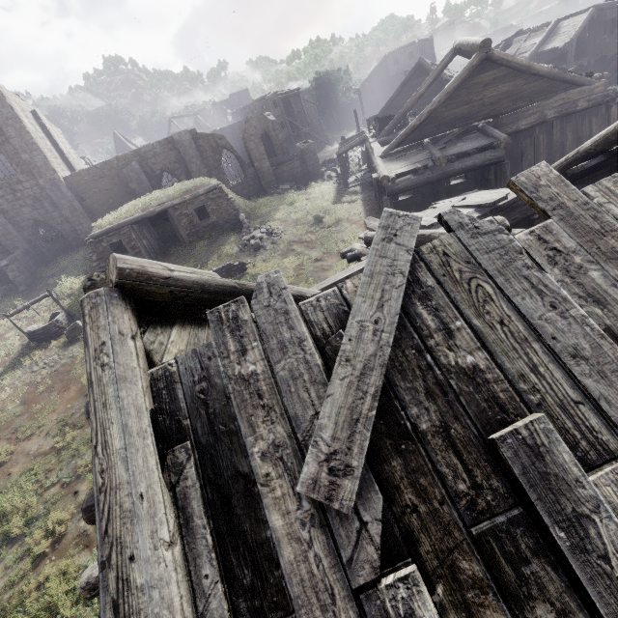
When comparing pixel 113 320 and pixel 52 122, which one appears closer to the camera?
pixel 113 320

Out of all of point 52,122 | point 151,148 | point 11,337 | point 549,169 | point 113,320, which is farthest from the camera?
point 52,122

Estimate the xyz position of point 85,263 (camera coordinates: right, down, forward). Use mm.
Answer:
(-16085, -3300, 22234)

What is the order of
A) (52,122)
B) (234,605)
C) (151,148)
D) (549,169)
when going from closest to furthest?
1. (234,605)
2. (549,169)
3. (151,148)
4. (52,122)

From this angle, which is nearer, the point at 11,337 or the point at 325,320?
the point at 325,320

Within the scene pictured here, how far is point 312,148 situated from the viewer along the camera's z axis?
1132 inches

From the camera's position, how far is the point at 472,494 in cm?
203

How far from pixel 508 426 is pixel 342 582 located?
150cm

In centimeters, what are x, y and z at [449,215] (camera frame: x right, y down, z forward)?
(132, -88, 291)

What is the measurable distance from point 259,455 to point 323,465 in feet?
1.75

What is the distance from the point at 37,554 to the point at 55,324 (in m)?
11.8

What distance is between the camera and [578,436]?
2070 mm

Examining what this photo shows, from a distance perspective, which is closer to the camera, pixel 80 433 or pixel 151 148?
pixel 80 433

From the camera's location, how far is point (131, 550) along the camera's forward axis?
6.45 feet

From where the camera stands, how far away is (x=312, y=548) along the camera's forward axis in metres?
2.02

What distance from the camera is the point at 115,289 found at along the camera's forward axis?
9.43 ft

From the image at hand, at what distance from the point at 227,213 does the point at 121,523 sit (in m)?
20.2

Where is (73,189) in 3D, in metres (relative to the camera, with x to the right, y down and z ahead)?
(-17.82, -9.04, 23.42)

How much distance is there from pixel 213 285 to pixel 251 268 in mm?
13180

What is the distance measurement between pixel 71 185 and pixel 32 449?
2052 centimetres

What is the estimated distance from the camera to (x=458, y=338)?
2.45 meters

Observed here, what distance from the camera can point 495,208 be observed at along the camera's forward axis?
27.3 ft

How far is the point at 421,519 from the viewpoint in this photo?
2021mm
